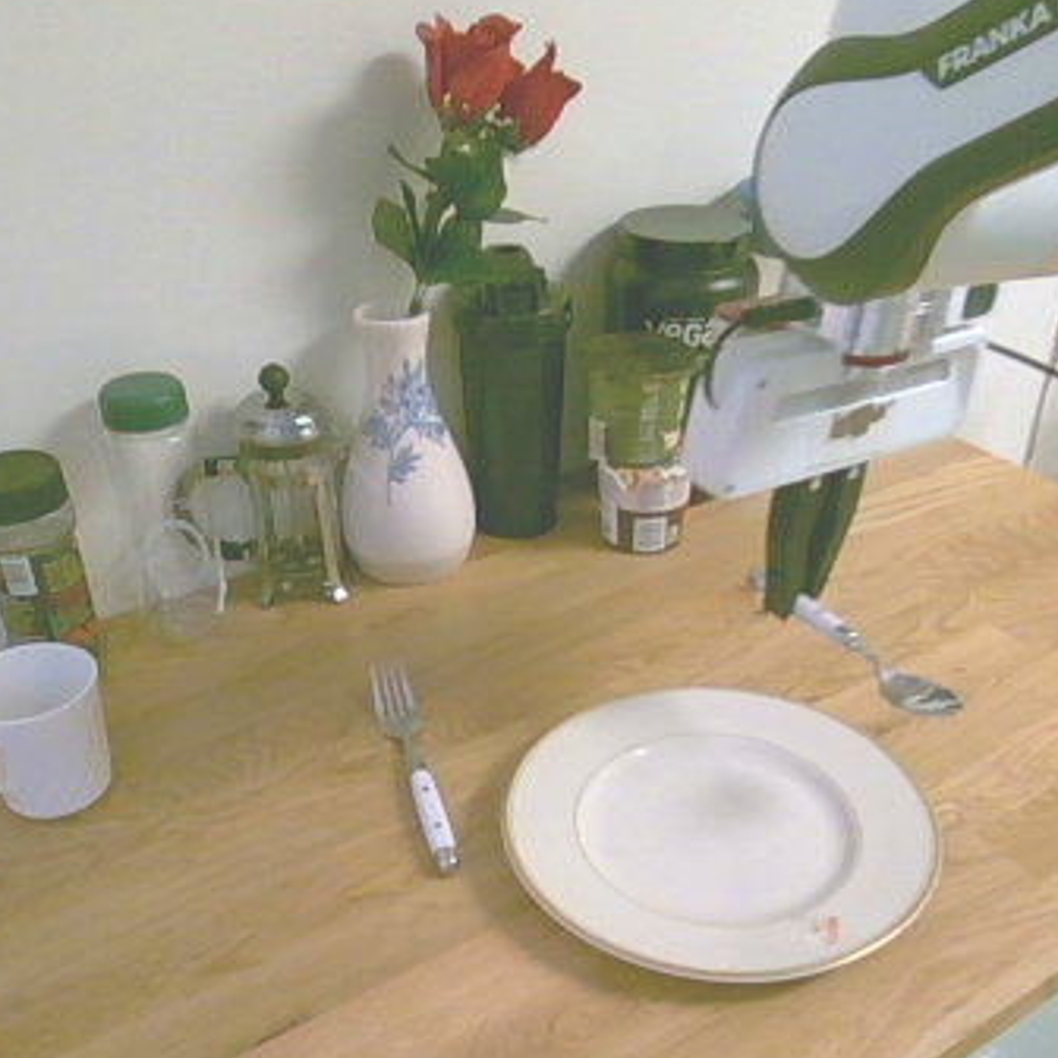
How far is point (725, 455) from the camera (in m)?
0.631
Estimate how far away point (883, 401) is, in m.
0.683
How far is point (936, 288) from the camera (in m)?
0.511
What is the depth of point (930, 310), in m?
0.626
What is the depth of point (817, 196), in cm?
48.1
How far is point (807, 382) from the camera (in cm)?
63.9
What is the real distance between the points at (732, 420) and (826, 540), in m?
0.139
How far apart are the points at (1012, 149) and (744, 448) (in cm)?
22.8
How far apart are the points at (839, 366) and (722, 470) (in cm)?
8.4
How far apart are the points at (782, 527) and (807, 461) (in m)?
0.056
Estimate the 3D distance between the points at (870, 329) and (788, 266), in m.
0.128
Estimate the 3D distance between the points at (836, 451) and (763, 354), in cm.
8.4
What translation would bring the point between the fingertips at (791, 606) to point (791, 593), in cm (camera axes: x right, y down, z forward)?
-0.5, -0.6, -2.4
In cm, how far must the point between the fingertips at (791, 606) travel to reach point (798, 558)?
4.6
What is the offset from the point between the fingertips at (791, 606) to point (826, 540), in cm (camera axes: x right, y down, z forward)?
1.3, -3.6, -3.3
